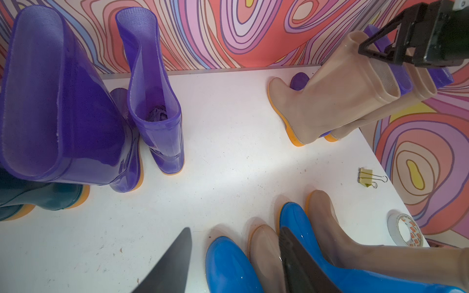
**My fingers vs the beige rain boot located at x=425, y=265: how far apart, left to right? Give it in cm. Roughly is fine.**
Right 26 cm.

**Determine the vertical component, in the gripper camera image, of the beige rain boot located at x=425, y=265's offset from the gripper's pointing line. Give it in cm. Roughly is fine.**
Down 15 cm.

